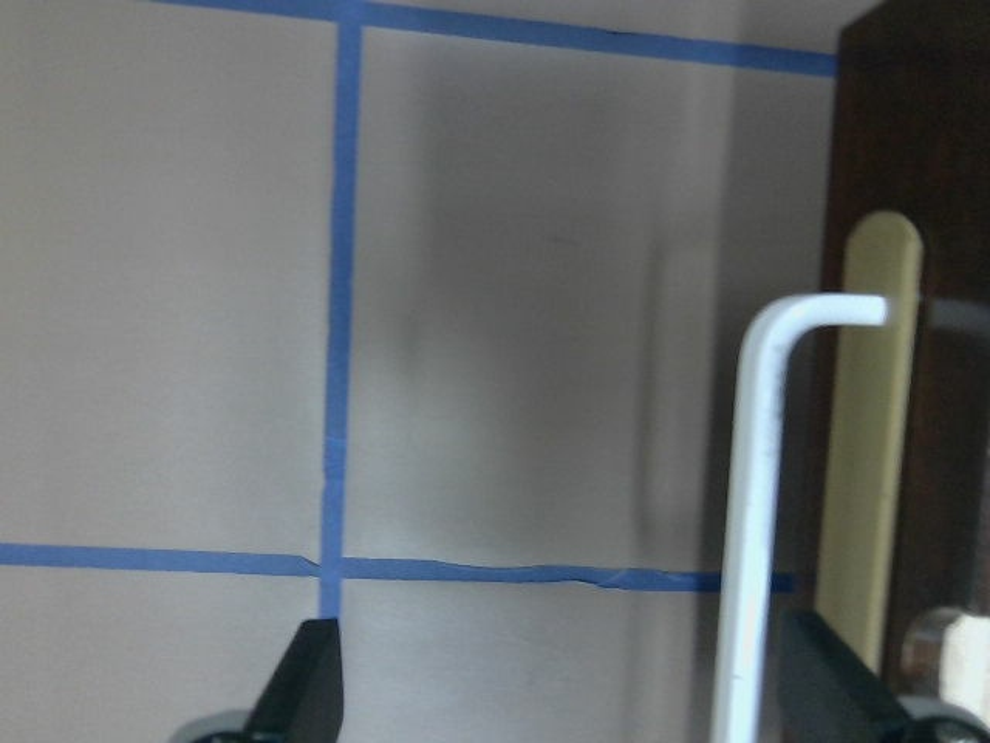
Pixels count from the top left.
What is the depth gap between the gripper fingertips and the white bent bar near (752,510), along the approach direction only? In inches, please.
1.1 in
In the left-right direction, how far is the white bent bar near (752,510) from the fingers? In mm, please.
right by 53 mm
